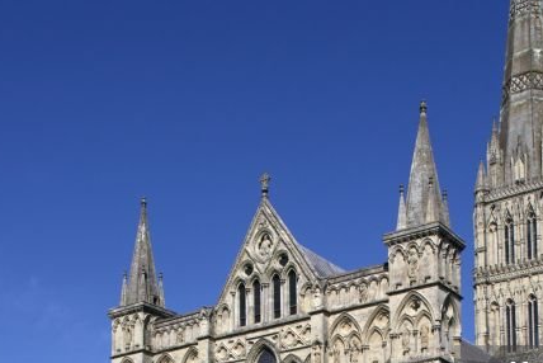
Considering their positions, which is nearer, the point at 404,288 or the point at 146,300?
the point at 404,288

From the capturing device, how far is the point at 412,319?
193 ft

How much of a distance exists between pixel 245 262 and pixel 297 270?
13.0ft

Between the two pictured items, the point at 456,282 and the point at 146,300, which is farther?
the point at 146,300

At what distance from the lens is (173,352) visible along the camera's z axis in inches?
2746

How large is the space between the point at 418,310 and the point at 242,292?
12710 millimetres

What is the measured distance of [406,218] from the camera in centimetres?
6124

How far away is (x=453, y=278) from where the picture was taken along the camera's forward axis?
60.1m

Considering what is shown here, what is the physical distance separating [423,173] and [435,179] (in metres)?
0.80

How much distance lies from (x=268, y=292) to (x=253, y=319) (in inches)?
72.1

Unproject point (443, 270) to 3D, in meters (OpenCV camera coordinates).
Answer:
(8.91, 4.64, 59.18)

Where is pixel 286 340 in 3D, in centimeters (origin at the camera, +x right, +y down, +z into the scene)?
(81, 891, 6399)

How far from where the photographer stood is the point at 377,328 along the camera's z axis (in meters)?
60.5

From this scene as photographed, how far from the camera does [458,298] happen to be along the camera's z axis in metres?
60.0

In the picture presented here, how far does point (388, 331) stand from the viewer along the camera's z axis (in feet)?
196

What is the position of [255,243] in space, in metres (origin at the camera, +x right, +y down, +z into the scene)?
(-0.92, 3.60, 67.03)

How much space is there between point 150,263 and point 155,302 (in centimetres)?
283

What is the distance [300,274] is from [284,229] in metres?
2.98

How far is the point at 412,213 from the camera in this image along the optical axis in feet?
200

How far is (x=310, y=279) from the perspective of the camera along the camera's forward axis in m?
63.6
